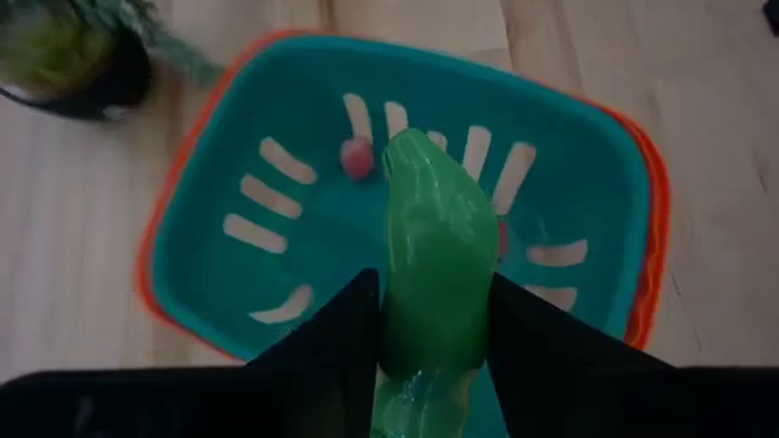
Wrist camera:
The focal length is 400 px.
Hey, how wide's the small pink ball at (356, 147)? [centimetres] -> 2.1
